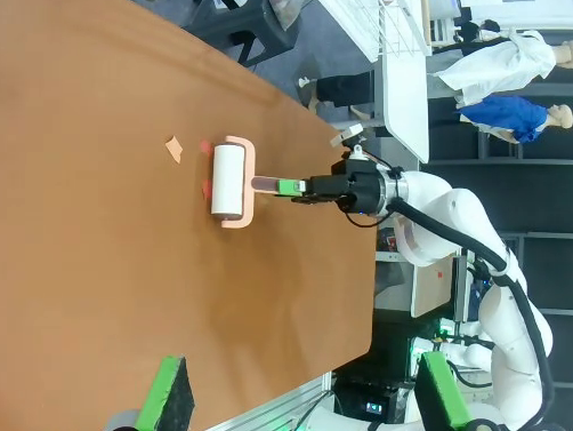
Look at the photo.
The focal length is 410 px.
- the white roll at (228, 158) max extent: 0.108m
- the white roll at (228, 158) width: 0.045m
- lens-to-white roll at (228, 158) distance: 0.580m
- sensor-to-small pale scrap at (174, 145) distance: 0.523m
